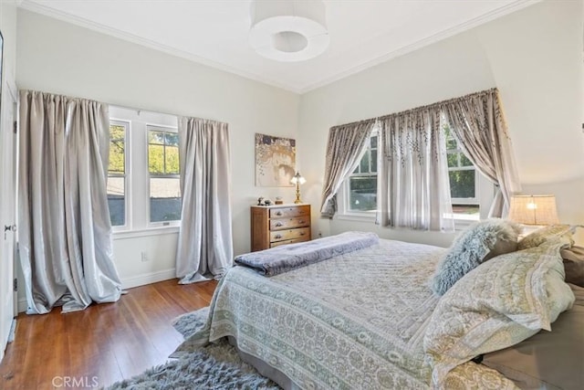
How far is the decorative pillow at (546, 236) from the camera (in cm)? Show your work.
Edge pixels: (520, 239), (574, 233)
Actual size ≈ 29.3 cm
Apparent size = sqrt((574 - 520)^2 + (239 - 233)^2) = 54 px
Focal length ≈ 270 px
Depth = focal length * actual size / apparent size = 270 * 29.3 / 54 = 146.5 cm
